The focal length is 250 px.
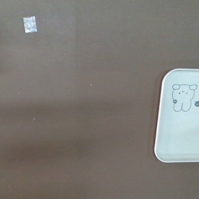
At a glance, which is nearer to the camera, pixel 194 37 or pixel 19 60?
pixel 19 60

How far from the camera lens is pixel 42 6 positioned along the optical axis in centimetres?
48.9

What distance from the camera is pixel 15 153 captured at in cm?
52.0

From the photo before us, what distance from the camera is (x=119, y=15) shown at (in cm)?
52.8

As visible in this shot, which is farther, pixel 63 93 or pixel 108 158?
pixel 108 158

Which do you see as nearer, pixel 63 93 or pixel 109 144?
pixel 63 93

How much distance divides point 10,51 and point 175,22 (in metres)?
0.351

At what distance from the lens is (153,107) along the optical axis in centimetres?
57.9

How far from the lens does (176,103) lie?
58.9 centimetres

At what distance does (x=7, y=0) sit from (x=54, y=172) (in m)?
0.374

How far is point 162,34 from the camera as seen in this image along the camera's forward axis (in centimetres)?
55.6

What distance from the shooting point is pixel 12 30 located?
0.482m

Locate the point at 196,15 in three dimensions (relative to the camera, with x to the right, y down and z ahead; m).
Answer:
(0.202, -0.175, 0.567)

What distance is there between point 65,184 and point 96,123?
0.536 feet

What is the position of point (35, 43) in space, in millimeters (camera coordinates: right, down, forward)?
(-131, -113, 496)

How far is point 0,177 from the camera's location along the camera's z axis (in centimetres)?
52.0

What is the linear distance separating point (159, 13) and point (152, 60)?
0.310ft

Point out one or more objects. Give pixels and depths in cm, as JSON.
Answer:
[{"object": "tray", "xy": [195, 129], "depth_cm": 61.1}, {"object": "small shiny scrap", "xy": [30, 25], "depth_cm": 48.8}]
